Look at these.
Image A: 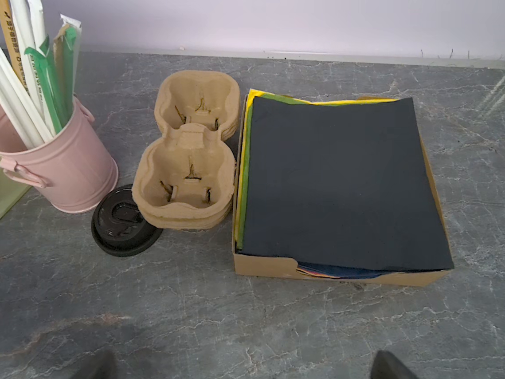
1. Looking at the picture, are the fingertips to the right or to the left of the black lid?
right
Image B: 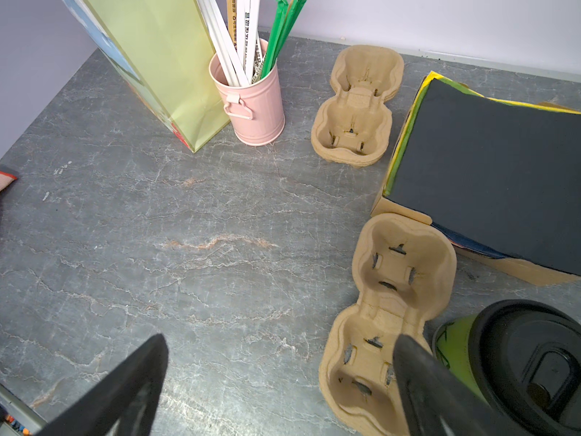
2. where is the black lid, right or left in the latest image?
right
